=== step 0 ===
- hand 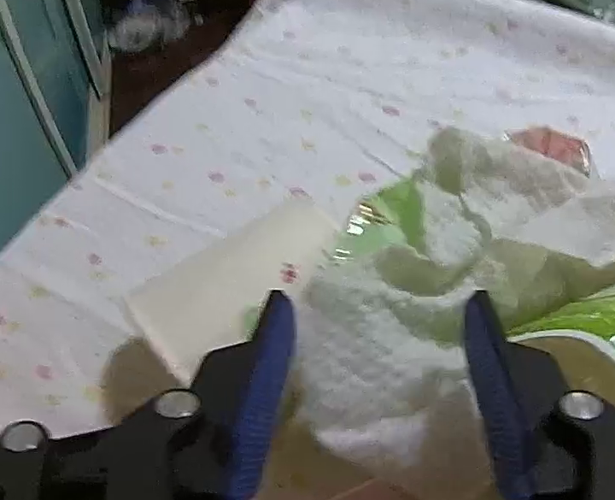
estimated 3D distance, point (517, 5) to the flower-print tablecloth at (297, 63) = 17.8 centimeters.
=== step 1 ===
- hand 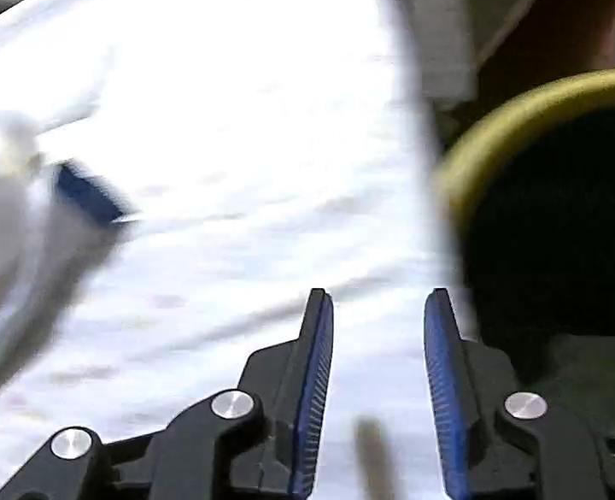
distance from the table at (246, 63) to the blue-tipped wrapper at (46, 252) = 14.2 centimeters.
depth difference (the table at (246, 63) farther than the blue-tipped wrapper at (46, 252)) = 6.2 centimeters.
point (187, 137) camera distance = 24.7 centimeters.
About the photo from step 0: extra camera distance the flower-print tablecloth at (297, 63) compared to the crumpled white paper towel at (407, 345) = 24.3 centimeters.
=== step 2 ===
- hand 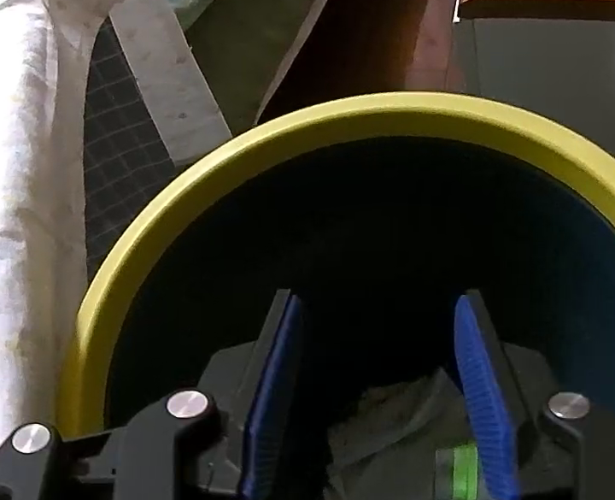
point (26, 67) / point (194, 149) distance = 29.9 centimeters.
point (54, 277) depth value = 20.4 centimeters.
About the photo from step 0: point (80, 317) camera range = 25.3 centimeters.
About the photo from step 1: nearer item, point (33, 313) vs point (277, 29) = Point (33, 313).
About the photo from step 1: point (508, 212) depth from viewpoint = 26.4 centimeters.
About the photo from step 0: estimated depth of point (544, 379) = 8.5 centimeters.
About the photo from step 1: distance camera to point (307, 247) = 18.6 centimeters.
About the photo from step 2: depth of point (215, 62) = 81.7 centimeters.
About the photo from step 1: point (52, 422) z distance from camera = 18.1 centimeters.
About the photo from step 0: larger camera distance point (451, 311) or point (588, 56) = Point (588, 56).
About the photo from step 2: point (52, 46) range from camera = 29.3 centimeters.
